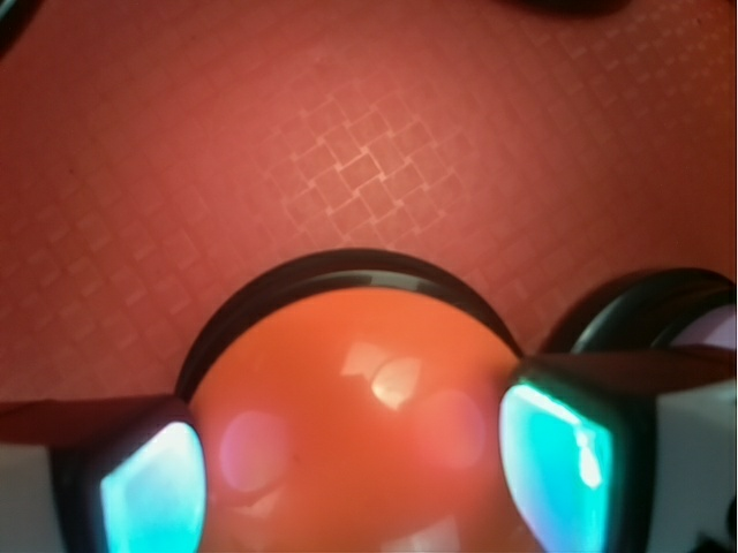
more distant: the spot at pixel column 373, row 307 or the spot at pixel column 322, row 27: the spot at pixel column 322, row 27
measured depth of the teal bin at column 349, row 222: not in the image
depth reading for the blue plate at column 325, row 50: not in frame
